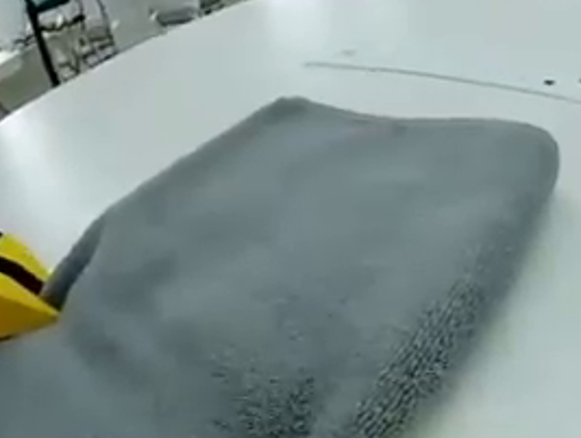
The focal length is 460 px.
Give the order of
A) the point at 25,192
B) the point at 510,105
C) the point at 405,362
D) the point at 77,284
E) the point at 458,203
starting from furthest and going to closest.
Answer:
the point at 25,192, the point at 510,105, the point at 77,284, the point at 458,203, the point at 405,362

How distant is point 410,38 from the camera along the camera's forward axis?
1.512 feet

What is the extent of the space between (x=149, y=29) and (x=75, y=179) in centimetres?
302.6

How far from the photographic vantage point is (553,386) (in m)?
0.126

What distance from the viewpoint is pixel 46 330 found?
176mm

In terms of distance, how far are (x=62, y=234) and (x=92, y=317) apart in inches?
4.67

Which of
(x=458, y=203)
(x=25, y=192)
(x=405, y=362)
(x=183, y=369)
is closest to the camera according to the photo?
(x=405, y=362)

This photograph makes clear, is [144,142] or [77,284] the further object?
[144,142]

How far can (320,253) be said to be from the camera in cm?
17.0

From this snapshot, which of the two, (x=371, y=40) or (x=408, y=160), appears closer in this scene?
(x=408, y=160)

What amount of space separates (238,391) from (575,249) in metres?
0.150

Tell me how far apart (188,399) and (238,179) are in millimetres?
121

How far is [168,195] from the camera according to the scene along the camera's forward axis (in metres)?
0.229

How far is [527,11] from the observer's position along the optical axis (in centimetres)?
52.2

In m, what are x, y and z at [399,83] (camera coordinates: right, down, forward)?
(0.086, -0.109, 0.353)

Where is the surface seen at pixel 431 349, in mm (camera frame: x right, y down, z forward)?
(41, 37, 126)

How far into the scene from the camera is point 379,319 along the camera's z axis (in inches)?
5.37

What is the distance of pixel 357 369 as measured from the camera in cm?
12.4

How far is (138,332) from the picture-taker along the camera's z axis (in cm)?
16.1

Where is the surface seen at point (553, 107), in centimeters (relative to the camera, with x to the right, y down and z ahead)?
(18.3, -8.2, 28.1)

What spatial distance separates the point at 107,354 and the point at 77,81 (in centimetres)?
64.4

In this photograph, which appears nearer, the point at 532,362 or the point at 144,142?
the point at 532,362

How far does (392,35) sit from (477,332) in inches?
16.04
